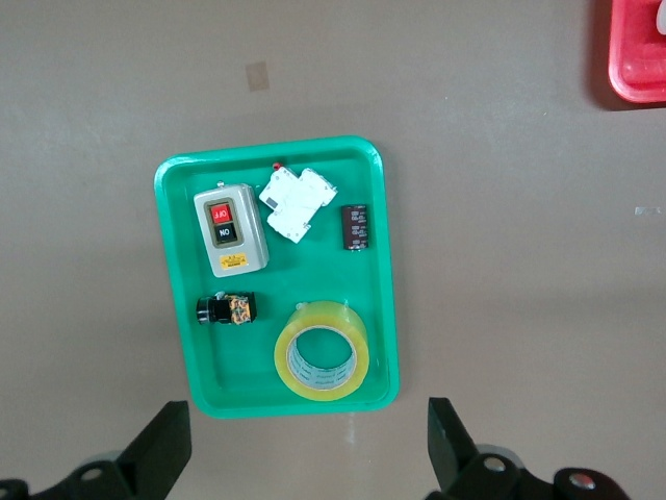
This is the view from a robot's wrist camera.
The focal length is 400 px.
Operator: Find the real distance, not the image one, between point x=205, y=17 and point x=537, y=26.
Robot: roughly 36.4 centimetres
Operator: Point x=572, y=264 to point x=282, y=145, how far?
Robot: roughly 37.0 centimetres
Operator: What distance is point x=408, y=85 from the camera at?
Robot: roughly 45.1 centimetres
